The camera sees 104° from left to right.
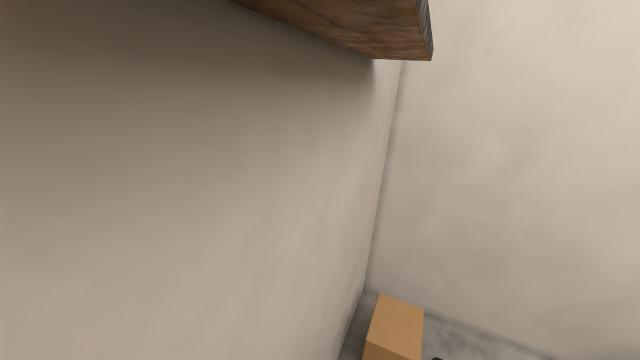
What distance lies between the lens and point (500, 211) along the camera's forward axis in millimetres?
1214

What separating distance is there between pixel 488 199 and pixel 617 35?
0.723 m

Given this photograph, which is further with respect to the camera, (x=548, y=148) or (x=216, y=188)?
(x=548, y=148)

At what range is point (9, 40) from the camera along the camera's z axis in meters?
0.113

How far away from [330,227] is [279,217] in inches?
11.50

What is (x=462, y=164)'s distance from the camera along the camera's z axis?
1215 millimetres

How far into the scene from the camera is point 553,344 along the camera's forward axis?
4.305ft

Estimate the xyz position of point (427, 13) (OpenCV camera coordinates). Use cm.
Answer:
(12.3, -19.1, 29.0)

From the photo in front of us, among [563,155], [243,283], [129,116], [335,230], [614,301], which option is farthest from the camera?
[614,301]

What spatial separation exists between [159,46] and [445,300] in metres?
1.747

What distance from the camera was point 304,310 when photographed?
1.962ft

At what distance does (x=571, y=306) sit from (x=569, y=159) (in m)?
0.738

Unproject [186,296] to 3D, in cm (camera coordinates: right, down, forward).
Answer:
(-12.8, 11.2, 24.3)

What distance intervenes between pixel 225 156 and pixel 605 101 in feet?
4.552

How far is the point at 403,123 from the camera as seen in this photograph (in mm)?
1263

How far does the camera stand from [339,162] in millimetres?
608

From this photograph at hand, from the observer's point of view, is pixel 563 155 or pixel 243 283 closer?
pixel 243 283

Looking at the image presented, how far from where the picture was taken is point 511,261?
4.152 ft

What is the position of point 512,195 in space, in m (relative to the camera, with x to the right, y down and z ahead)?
(0.891, 0.072, 1.172)

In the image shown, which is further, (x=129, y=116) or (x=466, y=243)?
(x=466, y=243)

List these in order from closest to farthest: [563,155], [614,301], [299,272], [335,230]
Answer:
[299,272] < [335,230] < [563,155] < [614,301]

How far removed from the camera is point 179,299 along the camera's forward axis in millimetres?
235

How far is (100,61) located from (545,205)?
151.5 cm
